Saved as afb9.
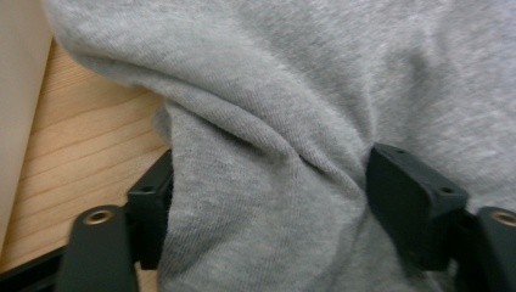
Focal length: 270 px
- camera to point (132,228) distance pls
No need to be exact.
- 7 cm
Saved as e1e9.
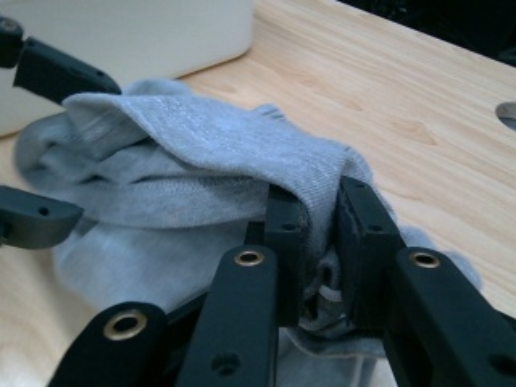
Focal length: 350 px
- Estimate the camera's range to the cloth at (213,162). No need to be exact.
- 11 cm
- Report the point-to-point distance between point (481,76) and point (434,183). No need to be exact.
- 17 cm
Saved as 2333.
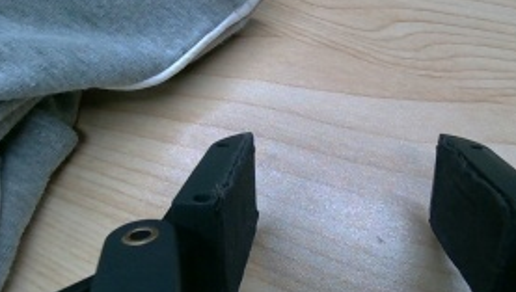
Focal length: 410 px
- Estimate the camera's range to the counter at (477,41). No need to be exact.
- 14 cm
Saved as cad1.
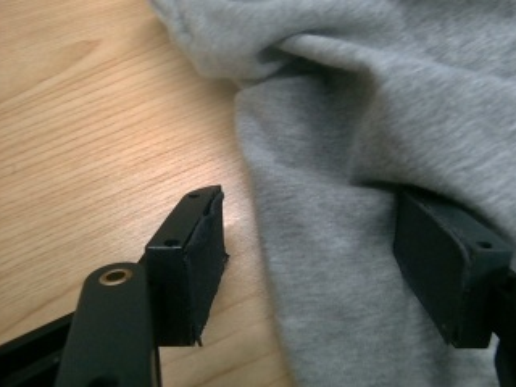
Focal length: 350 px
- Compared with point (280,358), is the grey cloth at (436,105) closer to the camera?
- Yes
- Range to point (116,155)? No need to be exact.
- 12 cm
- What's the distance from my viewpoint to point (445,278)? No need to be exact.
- 7 cm
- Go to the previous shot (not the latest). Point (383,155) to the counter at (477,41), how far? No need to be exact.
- 6 cm
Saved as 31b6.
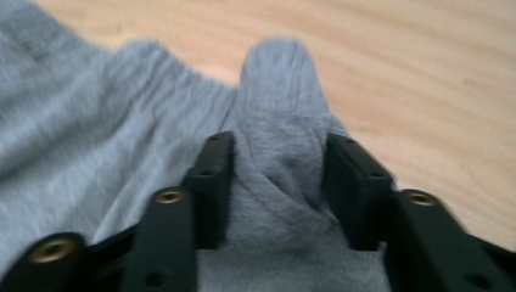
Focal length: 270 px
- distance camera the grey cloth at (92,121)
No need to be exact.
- 13 cm
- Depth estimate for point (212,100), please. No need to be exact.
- 15 cm
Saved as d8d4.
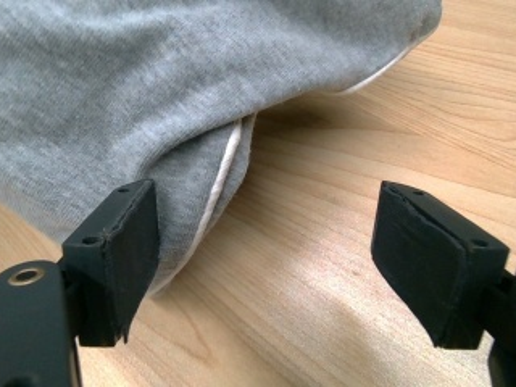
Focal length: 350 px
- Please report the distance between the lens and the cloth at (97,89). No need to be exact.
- 11 cm
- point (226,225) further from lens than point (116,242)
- Yes
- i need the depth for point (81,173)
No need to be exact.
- 11 cm
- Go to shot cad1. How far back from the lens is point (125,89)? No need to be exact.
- 14 cm
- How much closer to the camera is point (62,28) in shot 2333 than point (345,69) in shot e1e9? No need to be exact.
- 21 cm
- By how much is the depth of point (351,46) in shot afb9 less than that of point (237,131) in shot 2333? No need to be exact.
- 3 cm
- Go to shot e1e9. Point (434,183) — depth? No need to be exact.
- 24 cm
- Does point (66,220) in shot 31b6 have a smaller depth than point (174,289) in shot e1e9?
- Yes
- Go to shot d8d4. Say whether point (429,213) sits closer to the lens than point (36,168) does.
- Yes
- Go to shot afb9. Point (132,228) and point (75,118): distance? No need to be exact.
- 7 cm
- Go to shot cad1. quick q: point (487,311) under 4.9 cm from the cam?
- No
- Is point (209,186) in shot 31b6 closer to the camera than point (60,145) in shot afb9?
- Yes
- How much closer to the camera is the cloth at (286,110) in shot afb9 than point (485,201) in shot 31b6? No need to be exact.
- 5 cm
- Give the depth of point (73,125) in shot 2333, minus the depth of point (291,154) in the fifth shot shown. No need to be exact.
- 4 cm
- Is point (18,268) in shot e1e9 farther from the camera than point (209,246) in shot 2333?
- Yes
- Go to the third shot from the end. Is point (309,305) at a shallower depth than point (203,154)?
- Yes
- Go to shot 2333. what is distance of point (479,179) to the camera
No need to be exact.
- 7 cm
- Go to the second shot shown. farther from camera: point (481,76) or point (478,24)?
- Point (478,24)
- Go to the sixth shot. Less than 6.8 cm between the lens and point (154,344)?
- No
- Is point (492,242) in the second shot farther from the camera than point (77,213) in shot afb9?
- Yes
